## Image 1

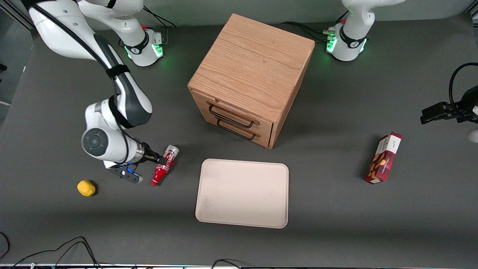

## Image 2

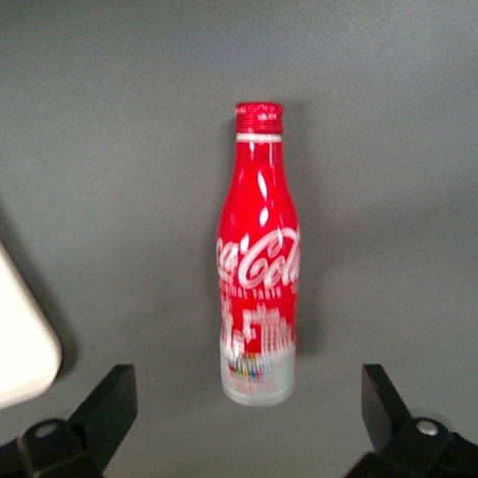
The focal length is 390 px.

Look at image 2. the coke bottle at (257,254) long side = 18cm
